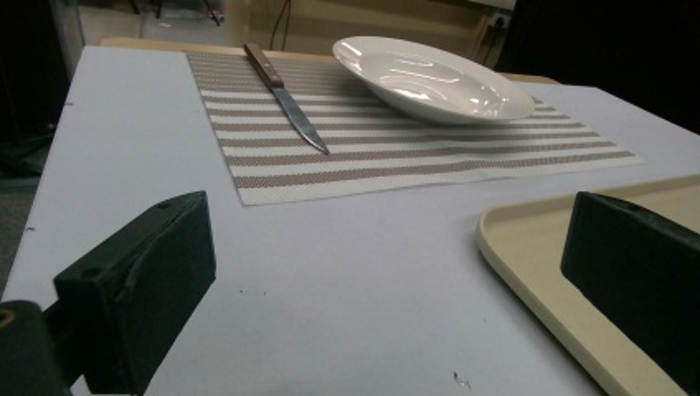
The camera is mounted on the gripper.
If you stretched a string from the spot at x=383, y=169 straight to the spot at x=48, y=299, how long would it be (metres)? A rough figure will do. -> 0.20 metres
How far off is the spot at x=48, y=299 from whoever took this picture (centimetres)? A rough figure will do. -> 13 centimetres
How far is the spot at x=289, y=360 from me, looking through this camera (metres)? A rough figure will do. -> 0.13 metres
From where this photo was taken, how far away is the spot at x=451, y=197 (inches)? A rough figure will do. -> 10 inches
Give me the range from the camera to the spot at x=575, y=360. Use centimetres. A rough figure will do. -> 16 centimetres
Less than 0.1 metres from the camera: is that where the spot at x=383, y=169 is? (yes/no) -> No
